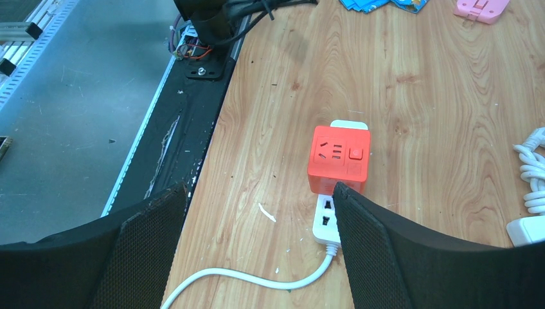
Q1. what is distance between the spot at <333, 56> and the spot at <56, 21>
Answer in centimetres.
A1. I'd say 67.0 centimetres.

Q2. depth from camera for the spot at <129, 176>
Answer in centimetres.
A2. Its depth is about 42.3 centimetres.

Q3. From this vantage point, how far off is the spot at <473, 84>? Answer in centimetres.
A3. 39.3 centimetres, roughly.

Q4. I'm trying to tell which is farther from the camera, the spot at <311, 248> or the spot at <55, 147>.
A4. I think the spot at <55, 147>.

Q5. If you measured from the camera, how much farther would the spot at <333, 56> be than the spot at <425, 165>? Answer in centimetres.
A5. Roughly 10.9 centimetres farther from the camera.

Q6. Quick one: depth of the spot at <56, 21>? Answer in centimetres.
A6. 66.1 centimetres, roughly.

